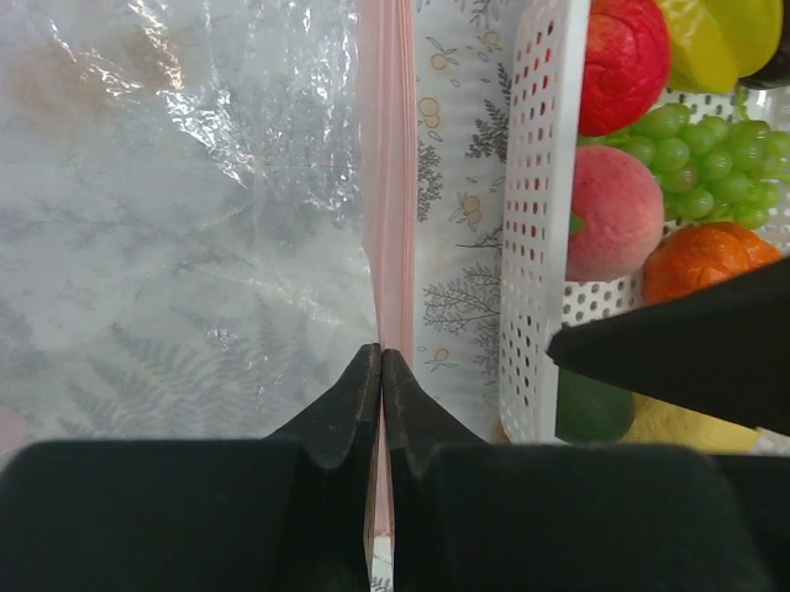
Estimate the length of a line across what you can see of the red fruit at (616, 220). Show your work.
Actual span ≈ 6.2 cm
Edges: (612, 279), (622, 152)
Apparent span = √((622 - 612)² + (279 - 152)²) = 127 px
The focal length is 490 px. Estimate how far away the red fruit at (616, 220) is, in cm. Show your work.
Distance from the camera = focal length × actual span / apparent span = 490 × 6.2 / 127 = 23.9 cm
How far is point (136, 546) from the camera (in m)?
0.029
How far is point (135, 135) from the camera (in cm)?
22.8
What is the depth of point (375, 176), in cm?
26.5
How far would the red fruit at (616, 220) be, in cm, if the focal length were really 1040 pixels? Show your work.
Distance from the camera = focal length × actual span / apparent span = 1040 × 6.2 / 127 = 50.8 cm
